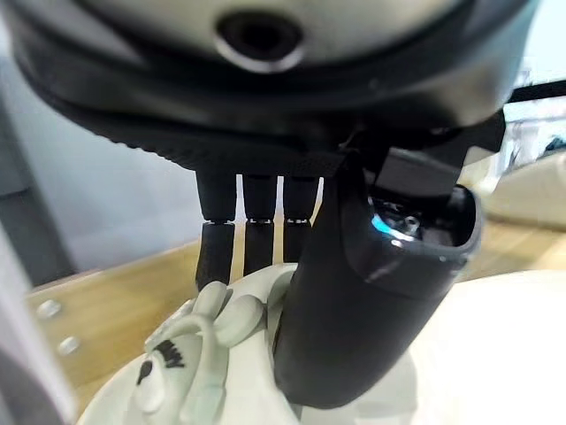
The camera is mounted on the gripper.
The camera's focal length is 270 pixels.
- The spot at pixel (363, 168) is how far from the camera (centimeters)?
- Seen from the camera, the spot at pixel (363, 168) lies at a depth of 6.4 centimeters.
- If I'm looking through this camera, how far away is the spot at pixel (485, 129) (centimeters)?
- The distance between the lens and the spot at pixel (485, 129) is 6.5 centimeters.
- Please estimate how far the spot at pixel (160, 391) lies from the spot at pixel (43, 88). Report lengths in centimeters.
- The Euclidean distance from the spot at pixel (160, 391) to the spot at pixel (43, 88) measures 8.0 centimeters.
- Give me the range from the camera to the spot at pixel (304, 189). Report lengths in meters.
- The camera is separated from the spot at pixel (304, 189) by 0.137 meters.
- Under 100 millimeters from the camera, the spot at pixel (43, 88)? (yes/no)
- yes
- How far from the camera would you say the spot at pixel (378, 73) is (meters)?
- Relative to the camera, the spot at pixel (378, 73) sits at a depth of 0.048 meters.
